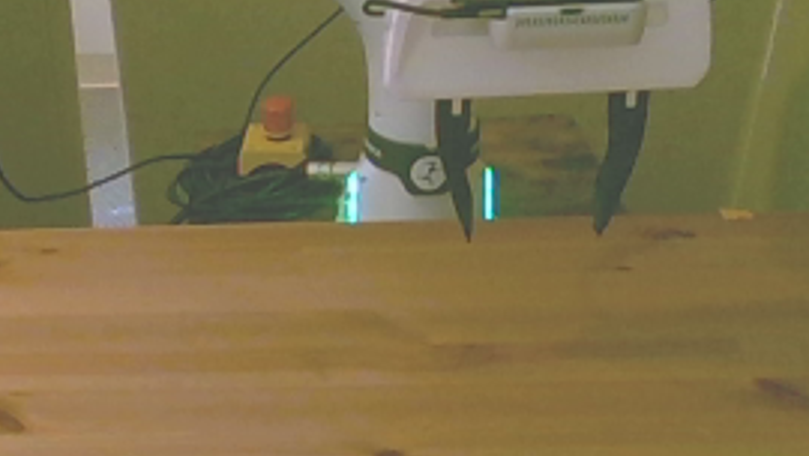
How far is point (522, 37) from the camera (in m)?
0.706
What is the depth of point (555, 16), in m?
0.702
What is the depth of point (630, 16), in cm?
70.1
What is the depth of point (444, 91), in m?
0.722
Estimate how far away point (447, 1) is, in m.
0.694
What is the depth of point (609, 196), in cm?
75.6
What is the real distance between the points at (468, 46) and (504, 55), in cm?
2.3
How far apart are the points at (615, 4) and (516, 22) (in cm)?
5.8
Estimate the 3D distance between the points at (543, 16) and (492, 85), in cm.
4.9
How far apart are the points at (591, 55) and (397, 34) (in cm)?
11.8
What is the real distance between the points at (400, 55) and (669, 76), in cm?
16.4
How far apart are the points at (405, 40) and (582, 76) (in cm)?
11.0
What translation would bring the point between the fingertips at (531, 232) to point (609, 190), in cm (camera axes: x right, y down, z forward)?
4.4, -2.5, -2.6
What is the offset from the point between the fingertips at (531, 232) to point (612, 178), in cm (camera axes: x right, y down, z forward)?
4.4, -3.2, -2.9
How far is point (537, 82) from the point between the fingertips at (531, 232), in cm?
10.8
